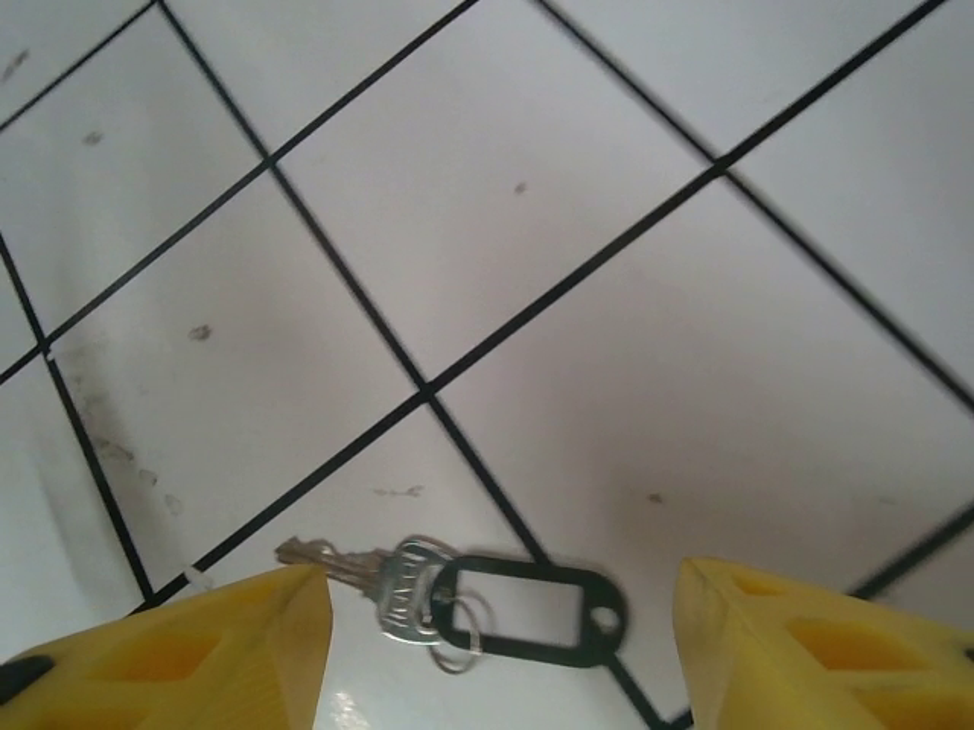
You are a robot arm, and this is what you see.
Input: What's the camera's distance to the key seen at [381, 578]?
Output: I'd estimate 0.156 m.
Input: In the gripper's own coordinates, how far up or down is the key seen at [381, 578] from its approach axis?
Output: You'd move 0.046 m down.
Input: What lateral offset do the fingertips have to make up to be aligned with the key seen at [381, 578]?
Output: 0.030 m to the left, roughly.
